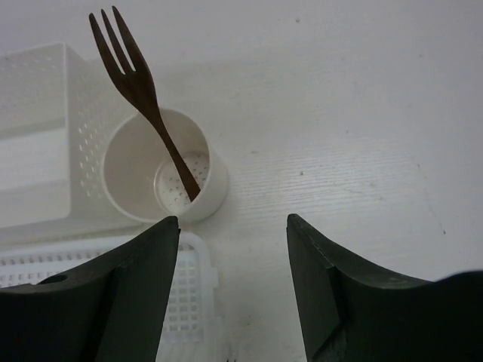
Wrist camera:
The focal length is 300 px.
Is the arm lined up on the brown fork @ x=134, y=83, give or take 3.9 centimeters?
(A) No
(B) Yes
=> A
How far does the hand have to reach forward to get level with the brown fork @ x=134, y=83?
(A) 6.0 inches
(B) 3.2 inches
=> B
